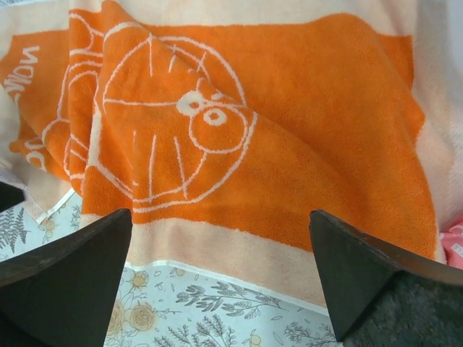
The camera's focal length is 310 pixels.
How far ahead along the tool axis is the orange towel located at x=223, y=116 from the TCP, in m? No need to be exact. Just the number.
0.15
